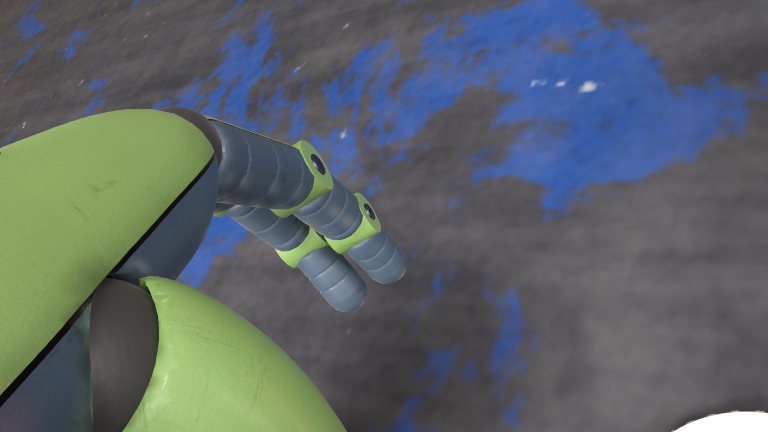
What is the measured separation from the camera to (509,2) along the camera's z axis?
522 mm

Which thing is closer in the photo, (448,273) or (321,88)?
(448,273)

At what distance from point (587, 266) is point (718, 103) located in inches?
4.55

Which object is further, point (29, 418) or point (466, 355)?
point (466, 355)

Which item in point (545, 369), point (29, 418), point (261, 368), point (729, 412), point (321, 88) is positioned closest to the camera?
point (29, 418)

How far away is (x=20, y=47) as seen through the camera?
1.236 metres

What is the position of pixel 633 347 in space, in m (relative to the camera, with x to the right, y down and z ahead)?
(0.119, 0.063, 0.327)

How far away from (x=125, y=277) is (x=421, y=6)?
53.7cm

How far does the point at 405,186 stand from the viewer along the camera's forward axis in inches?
18.74

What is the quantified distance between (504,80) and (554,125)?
6.5 centimetres

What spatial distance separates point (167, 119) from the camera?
0.379ft

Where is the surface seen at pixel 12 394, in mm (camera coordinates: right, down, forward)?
(-33, 16, 61)

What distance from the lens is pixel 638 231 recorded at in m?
0.359

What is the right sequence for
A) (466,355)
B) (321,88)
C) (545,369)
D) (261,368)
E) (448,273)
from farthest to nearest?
(321,88)
(448,273)
(466,355)
(545,369)
(261,368)

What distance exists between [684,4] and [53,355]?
0.444 meters

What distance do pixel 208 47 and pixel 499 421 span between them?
59.0cm

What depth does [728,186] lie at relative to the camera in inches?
13.56

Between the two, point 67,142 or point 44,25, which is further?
point 44,25

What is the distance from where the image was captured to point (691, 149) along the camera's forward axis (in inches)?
14.46

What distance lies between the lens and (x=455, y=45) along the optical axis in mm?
531

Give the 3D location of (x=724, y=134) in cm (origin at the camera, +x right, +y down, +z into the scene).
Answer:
(18.0, -4.3, 36.1)

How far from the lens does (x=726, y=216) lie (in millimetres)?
337

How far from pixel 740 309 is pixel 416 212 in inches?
8.16
